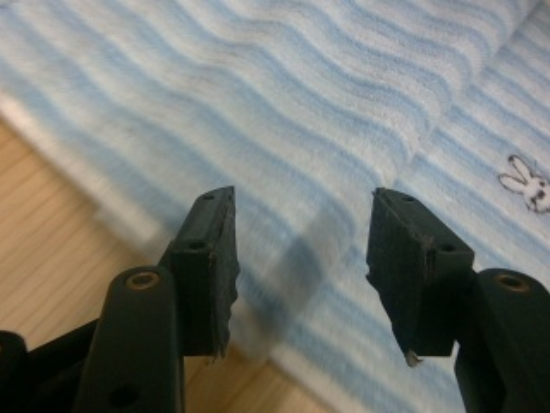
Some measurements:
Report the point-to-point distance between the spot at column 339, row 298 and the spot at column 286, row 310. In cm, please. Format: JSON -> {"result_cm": 2.9}
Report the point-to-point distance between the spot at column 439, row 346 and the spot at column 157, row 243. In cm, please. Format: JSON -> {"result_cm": 8.9}
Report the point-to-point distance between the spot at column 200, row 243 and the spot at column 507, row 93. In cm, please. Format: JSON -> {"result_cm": 19.7}
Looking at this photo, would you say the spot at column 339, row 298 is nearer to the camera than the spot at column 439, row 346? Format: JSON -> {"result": false}
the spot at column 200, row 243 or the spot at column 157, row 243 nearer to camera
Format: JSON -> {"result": "spot at column 200, row 243"}
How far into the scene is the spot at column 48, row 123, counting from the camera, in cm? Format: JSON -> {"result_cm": 14.8}
